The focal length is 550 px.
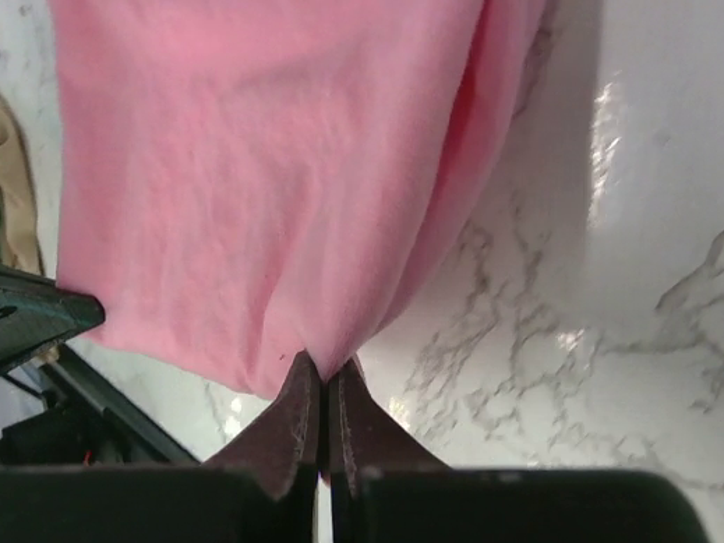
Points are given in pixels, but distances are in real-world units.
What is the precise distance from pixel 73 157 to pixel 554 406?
22.3 centimetres

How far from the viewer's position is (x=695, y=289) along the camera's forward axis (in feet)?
0.434

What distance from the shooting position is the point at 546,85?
0.144 m

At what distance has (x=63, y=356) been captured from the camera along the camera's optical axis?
20.31 inches

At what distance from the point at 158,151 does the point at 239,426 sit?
16.2cm

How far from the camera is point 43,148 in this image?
0.409 meters

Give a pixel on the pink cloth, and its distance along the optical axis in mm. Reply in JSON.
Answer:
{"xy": [268, 162], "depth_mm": 191}

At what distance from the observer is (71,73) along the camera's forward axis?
235 millimetres

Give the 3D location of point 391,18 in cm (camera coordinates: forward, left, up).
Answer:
(15.1, -0.8, 6.9)

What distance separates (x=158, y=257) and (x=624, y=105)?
17.9cm

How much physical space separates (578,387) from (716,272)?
4.9cm

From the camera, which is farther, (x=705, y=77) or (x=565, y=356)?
(x=565, y=356)

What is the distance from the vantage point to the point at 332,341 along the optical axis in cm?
13.2

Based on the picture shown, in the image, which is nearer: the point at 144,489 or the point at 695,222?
the point at 144,489

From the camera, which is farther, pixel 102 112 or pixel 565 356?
pixel 102 112

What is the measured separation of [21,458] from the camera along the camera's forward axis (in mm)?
447

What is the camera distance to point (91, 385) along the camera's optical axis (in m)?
0.483

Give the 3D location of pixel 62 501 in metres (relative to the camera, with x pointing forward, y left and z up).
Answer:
(0.031, 0.018, -0.014)
